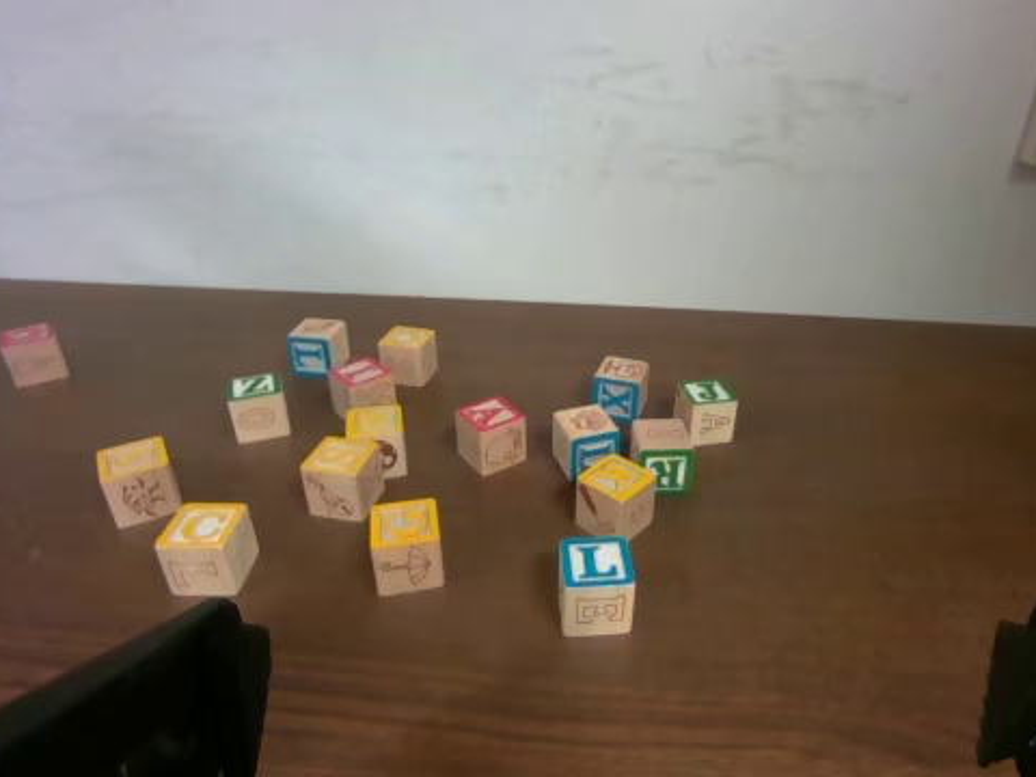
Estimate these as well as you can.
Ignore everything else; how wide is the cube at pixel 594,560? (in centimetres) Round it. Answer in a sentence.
The estimated width of the cube at pixel 594,560 is 3 centimetres.
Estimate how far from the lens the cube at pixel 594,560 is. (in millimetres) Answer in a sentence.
Along the camera's viewing axis, the cube at pixel 594,560 is 309 millimetres out.
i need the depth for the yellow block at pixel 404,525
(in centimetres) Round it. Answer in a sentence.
From the viewpoint of this photo, the yellow block at pixel 404,525 is 32 centimetres away.
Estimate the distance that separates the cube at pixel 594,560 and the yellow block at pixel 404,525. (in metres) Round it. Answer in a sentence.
From the cube at pixel 594,560 to the yellow block at pixel 404,525 it is 0.09 metres.
